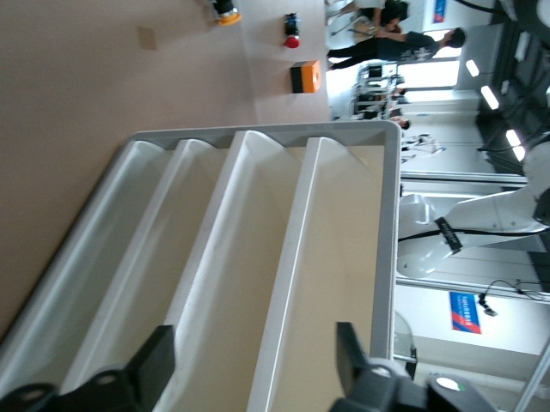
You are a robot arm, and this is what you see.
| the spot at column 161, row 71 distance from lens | 16.3 inches |
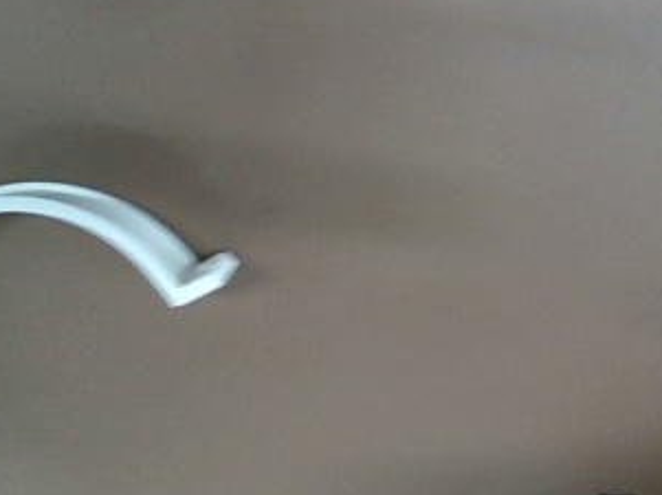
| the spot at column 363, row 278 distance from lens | 15.9 inches |
